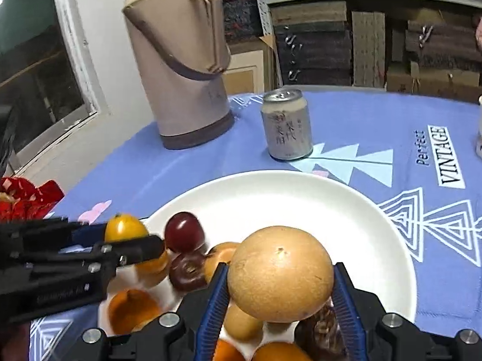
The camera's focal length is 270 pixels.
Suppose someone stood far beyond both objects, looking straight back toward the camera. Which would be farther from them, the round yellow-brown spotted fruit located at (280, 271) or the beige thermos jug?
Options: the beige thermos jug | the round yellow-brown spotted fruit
the round yellow-brown spotted fruit
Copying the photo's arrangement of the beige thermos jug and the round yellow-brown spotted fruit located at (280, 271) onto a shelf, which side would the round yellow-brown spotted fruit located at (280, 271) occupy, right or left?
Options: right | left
right
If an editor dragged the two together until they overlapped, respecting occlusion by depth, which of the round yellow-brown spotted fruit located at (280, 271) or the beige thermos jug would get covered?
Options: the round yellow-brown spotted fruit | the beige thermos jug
the beige thermos jug
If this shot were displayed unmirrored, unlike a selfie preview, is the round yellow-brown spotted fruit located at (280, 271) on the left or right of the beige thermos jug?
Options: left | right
right
